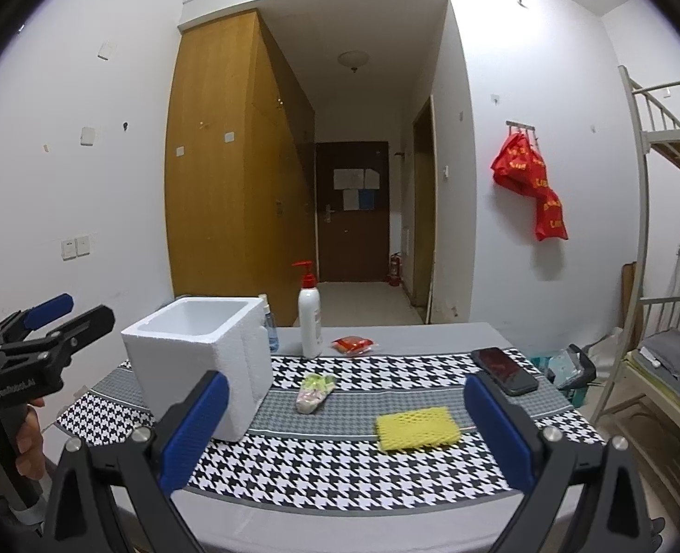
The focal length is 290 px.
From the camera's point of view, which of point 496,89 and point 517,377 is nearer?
point 517,377

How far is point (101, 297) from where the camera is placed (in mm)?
1026

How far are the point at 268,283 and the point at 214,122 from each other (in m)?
1.17

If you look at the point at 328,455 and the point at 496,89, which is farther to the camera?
the point at 496,89

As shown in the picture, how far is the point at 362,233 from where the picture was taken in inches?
159.89

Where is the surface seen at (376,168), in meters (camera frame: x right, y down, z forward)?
(0.512, -1.540, 3.838)

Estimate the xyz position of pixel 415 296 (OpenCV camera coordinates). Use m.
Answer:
(0.839, 0.212, 3.069)

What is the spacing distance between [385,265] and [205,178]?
3.04 metres

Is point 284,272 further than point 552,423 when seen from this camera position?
Yes

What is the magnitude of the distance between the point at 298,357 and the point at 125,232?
1.31 m

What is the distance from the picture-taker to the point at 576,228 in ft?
4.23

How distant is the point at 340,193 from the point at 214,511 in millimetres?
4020

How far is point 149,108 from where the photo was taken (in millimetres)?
1217

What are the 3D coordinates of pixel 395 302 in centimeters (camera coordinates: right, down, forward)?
(65.0, 29.5, 326.2)

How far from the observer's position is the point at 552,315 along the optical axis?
56.01 inches

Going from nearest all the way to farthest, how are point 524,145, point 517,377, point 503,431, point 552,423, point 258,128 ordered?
point 503,431, point 552,423, point 517,377, point 524,145, point 258,128

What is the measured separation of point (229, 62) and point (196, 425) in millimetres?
2001

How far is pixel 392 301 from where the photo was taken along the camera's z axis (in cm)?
330.7

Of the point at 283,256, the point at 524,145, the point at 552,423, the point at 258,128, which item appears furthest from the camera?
the point at 283,256

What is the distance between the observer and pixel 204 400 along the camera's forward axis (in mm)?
86

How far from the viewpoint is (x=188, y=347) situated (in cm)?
29.8

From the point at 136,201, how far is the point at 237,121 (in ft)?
2.44

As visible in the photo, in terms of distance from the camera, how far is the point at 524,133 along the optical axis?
121.0 centimetres
